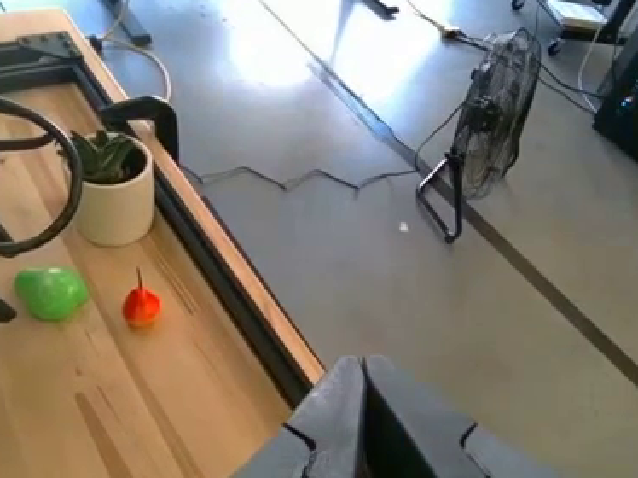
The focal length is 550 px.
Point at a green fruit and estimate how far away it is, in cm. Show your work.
Location: (53, 294)
Edges: (17, 294), (87, 294)
Size in pixels = 87 - 17 = 70 px
Physical size: about 5.5 cm
Depth = focal length * physical size / size in pixels = 550 * 5.5 / 70 = 43.2 cm
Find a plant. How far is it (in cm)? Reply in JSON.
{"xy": [106, 151], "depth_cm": 47.7}
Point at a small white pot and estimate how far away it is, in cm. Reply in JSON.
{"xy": [113, 219], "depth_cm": 49.0}
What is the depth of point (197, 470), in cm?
39.8
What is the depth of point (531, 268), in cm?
191.9
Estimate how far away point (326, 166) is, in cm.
206.7
